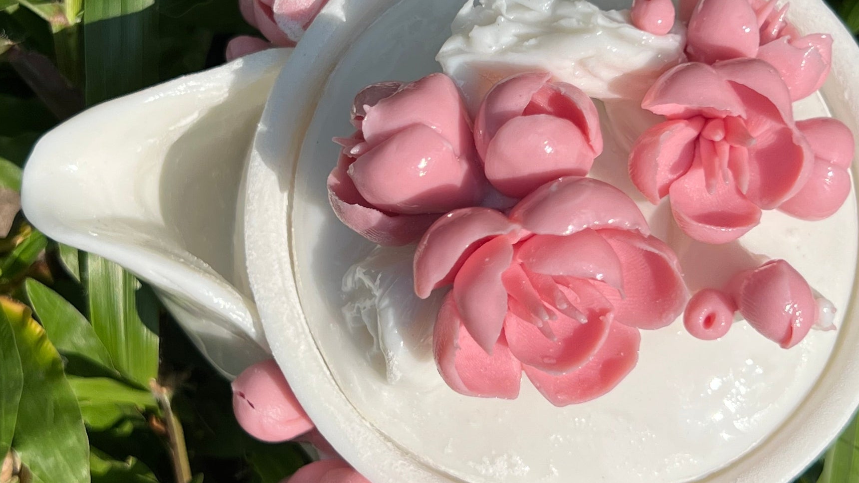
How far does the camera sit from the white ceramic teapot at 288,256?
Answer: 20.0 centimetres
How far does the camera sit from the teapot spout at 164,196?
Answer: 22.0 centimetres
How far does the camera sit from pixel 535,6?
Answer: 17.8 centimetres
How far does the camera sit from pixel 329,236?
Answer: 19.6 centimetres
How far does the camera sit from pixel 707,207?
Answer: 17.0 centimetres
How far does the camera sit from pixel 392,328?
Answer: 17.5 centimetres
